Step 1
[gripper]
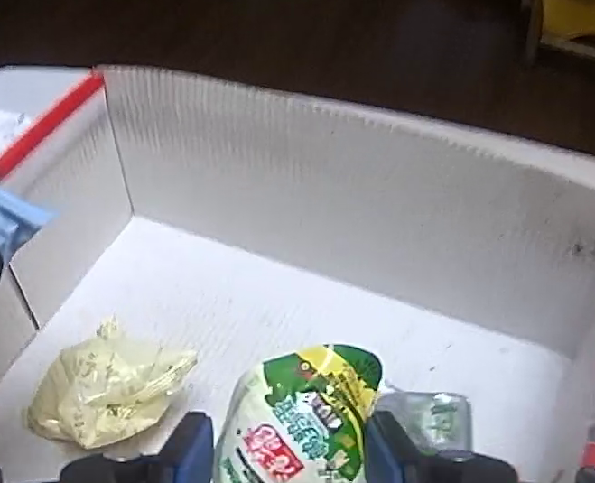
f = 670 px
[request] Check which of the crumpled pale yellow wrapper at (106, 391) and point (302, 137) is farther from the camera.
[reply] Farther: point (302, 137)
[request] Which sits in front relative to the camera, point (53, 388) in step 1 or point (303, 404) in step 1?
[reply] Looks like point (303, 404) in step 1.
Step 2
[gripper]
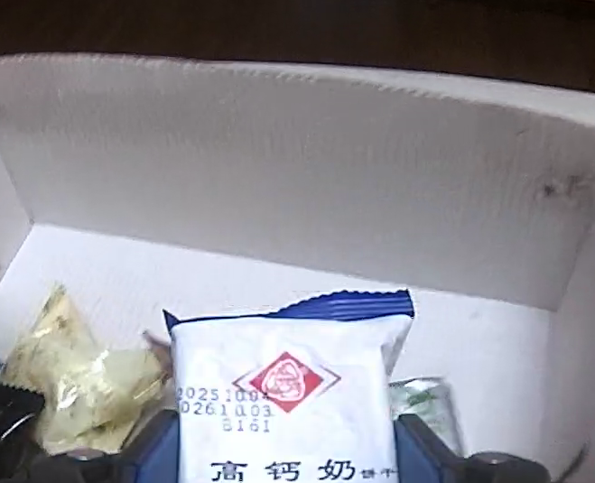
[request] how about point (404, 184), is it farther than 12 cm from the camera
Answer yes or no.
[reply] Yes
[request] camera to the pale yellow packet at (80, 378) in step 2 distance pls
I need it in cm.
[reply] Roughly 23.4 cm.
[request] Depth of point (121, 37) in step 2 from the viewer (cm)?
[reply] It's about 183.7 cm away.
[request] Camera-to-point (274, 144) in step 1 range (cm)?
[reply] I'd say 32.7 cm.
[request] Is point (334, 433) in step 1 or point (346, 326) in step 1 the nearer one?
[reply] Pretty sure it's point (334, 433) in step 1.
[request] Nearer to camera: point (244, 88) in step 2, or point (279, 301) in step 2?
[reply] Point (244, 88) in step 2 is closest.
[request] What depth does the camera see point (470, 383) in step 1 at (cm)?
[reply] Its depth is about 32.1 cm.
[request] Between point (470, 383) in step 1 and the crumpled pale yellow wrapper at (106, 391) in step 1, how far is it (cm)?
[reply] 17.4 cm
